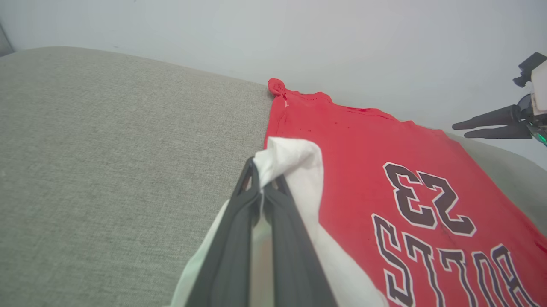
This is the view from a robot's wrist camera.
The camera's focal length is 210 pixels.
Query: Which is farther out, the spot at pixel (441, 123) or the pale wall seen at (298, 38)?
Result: the spot at pixel (441, 123)
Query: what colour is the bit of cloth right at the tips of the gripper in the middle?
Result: it's white.
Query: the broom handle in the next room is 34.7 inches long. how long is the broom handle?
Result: the broom handle is 34.7 inches long.
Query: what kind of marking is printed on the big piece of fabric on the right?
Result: lettering
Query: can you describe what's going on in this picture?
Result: a dark gripper in the foreground is at a raised fold of cloth, with a printed piece of fabric spread out beside it on a plain flat surface. another dark gripper reaches in from the right edge. there's a plain wall or backdrop behind it all.
